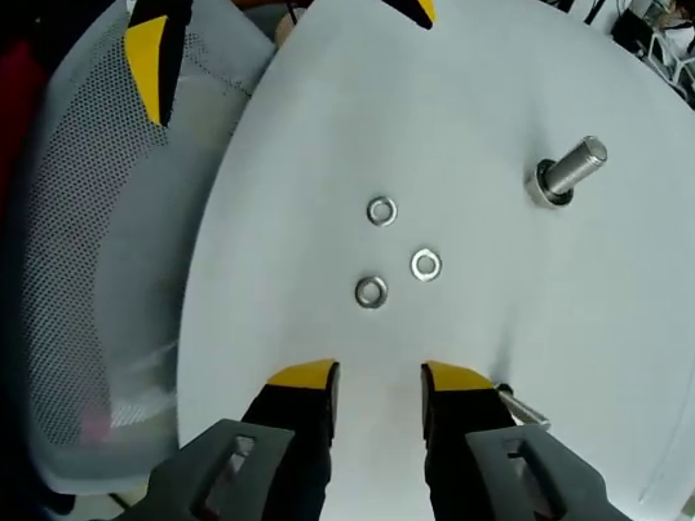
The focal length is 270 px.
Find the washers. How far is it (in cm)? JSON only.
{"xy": [425, 264], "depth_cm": 16.3}
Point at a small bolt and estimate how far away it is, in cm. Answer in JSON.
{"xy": [522, 410], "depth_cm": 10.5}
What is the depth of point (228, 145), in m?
0.192
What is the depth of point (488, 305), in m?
0.156
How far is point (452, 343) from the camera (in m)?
0.152
